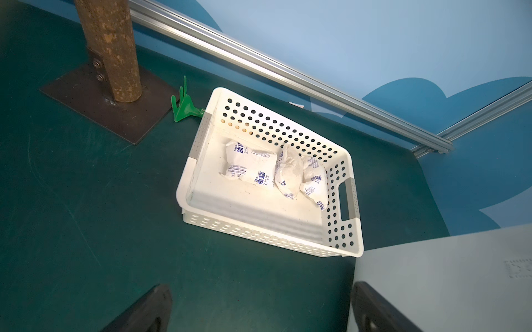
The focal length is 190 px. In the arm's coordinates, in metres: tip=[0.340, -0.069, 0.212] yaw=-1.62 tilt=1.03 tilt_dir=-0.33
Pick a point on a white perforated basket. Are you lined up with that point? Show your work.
White perforated basket: pixel (239, 209)
Going straight down, the gripper lands at: (201, 284)
Offset right in the picture: about 0.046 m
Offset up in the picture: about 0.106 m
Picture right, in the arm's axes = (cos(yaw), sin(yaw)) = (cos(-1.62), sin(-1.62)) = (-0.049, -0.999)
Picture up, in the arm's axes = (-sin(yaw), cos(yaw)) = (0.999, -0.049)
Move = offset right * picture right + offset up * picture up = 0.046 * (-0.049, -0.999) + 0.106 * (0.999, -0.049) = (0.104, -0.051) m
Goal = tip + move = (0.340, -0.069) + (0.104, -0.051) = (0.444, -0.120) m
Distance to move = sqrt(0.104^2 + (-0.051)^2) = 0.116 m
Lined up (within 0.02 m)? 0.116 >= 0.02, so no
